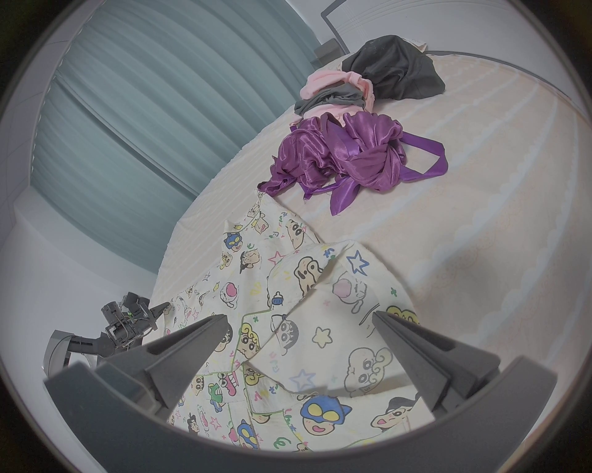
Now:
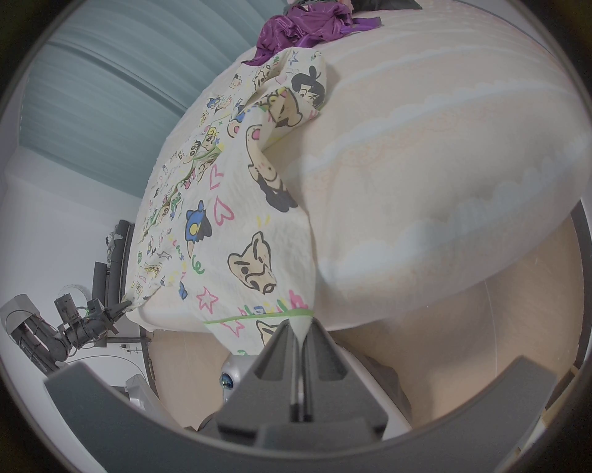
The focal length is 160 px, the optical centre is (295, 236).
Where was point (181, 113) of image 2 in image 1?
[192, 196]
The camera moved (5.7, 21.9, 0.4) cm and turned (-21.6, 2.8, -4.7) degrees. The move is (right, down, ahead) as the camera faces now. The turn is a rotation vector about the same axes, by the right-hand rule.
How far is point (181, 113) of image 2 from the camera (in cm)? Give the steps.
Match in image 1: (192, 196)
Lens distortion: too large to triangulate
Depth ≈ 106.0 cm
